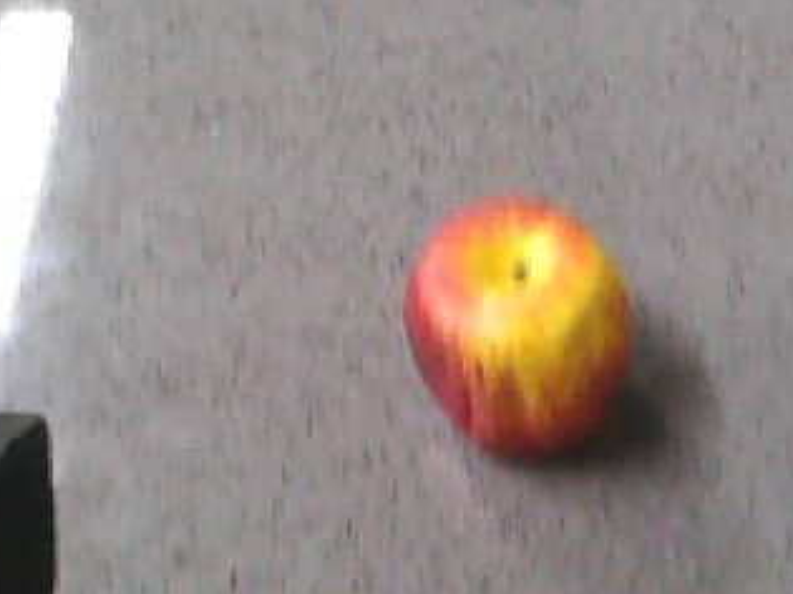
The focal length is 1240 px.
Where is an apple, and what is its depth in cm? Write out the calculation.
Location: (519, 318)
Edges: (432, 237), (605, 410)
Apparent size = sqrt((605 - 432)^2 + (410 - 237)^2) = 245 px
Actual size: about 7.8 cm
Distance = focal length * actual size / apparent size = 1240 * 7.8 / 245 = 39.5 cm
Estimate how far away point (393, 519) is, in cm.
39.8
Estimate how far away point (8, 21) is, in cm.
59.1
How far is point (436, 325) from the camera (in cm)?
37.9
